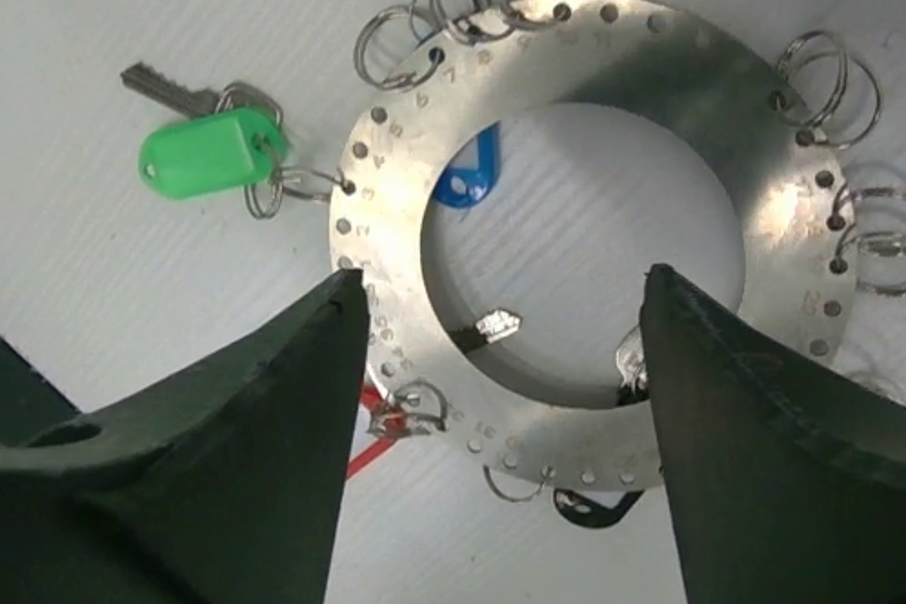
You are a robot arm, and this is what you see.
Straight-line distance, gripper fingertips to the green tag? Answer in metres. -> Something like 0.120 meters.
